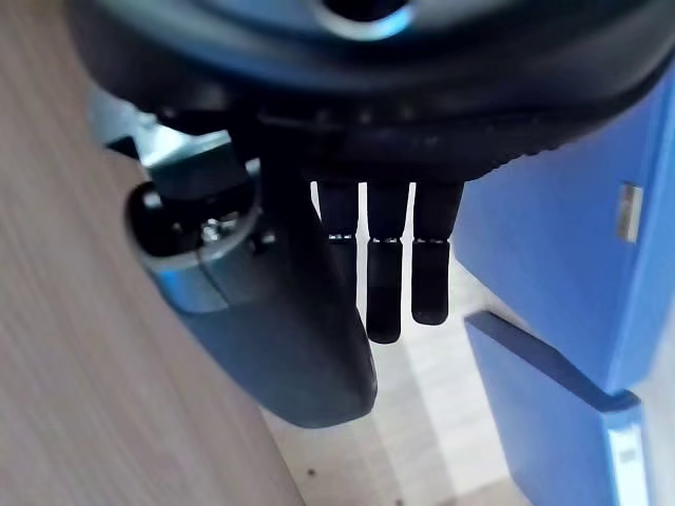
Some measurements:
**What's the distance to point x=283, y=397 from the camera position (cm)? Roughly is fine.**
Roughly 8 centimeters

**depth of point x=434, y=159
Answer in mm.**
Roughly 64 millimeters

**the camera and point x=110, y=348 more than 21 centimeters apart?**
Yes

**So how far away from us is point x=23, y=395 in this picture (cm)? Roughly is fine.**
Roughly 18 centimeters

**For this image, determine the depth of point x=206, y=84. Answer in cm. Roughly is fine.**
Roughly 4 centimeters

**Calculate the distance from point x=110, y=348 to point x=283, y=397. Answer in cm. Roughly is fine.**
Roughly 25 centimeters

